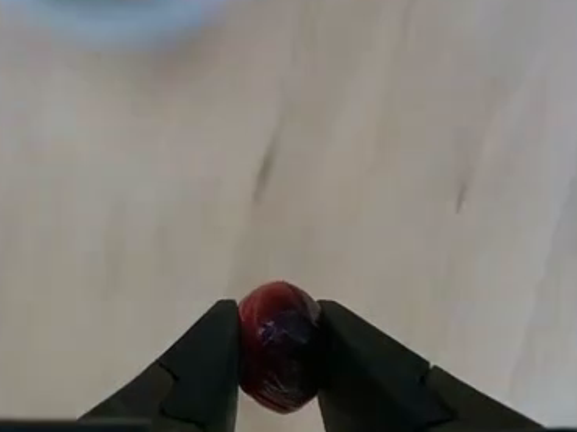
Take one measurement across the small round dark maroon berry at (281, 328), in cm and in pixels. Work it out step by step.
Actual size ~ 2.7 cm
Edges: (281, 281), (281, 412)
Size in the image = 412 - 281 = 131 px
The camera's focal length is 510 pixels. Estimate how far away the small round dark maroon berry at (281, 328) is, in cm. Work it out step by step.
Distance from the camera = focal length * actual size / size in the image = 510 * 2.7 / 131 = 10.5 cm
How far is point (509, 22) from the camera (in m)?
0.214
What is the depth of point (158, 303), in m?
0.218
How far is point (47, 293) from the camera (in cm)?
21.5
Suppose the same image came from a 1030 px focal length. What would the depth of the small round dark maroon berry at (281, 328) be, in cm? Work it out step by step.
Distance from the camera = focal length * actual size / size in the image = 1030 * 2.7 / 131 = 21.2 cm
